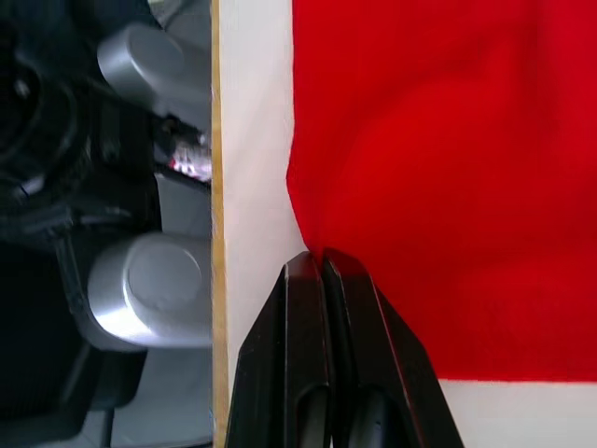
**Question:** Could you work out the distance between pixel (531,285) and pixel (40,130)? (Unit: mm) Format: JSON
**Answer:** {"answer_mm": 270}

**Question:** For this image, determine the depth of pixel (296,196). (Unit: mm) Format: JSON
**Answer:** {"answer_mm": 117}

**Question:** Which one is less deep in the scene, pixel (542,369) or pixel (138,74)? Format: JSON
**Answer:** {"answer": "pixel (542,369)"}

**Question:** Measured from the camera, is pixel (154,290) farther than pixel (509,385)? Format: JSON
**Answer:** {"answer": true}

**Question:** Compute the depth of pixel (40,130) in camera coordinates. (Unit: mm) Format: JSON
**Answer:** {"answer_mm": 228}

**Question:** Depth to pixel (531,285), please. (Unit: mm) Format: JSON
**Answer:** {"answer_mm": 92}

